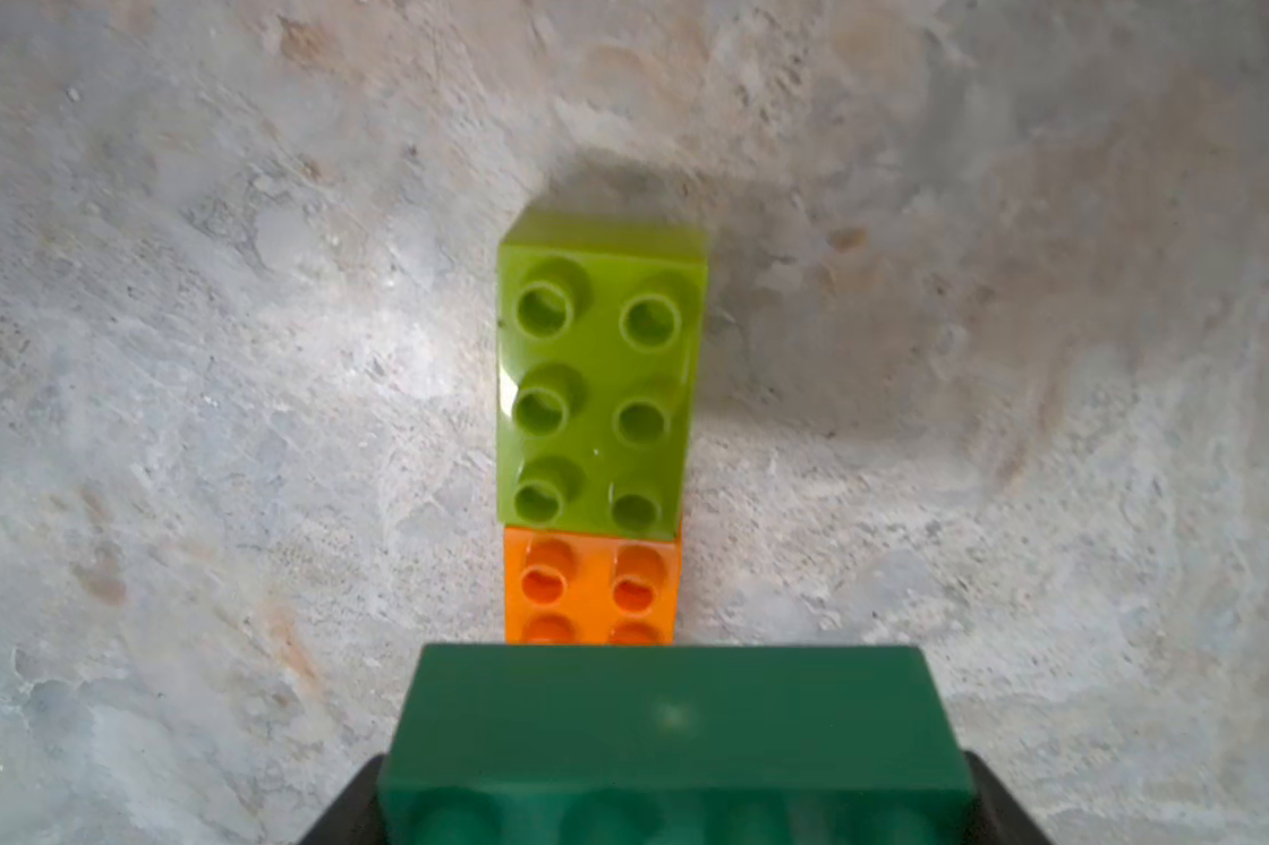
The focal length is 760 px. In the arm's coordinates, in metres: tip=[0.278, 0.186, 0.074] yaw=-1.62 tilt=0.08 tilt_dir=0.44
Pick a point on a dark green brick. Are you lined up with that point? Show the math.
Dark green brick: at (669, 722)
Spot straight below the gripper: (662, 788)
Error right in the image ≈ 0.001 m
Error up in the image ≈ 0.018 m
Image right, in the arm's axes = (cos(yaw), sin(yaw)) = (cos(-1.62), sin(-1.62)) = (-0.049, -0.999)
Image up, in the arm's axes = (-sin(yaw), cos(yaw)) = (0.999, -0.049)
Move = error right × image right + error up × image up = 0.001 × (-0.049, -0.999) + 0.018 × (0.999, -0.049) = (0.018, -0.002) m
New position = tip + move = (0.278, 0.186) + (0.018, -0.002) = (0.296, 0.184) m
Length of the move = √(0.018² + (-0.002)²) = 0.018 m
Lined up (within 0.02 m)? 0.018 < 0.02, so yes
